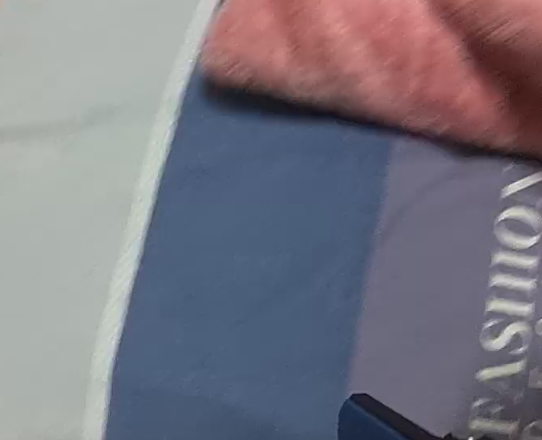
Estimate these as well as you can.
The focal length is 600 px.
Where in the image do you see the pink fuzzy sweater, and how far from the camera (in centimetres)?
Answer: (468, 10), 34 centimeters
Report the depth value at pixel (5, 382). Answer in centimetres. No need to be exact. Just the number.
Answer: 35
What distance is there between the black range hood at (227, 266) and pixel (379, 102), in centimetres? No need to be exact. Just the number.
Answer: not visible
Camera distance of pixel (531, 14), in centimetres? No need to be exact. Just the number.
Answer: 32
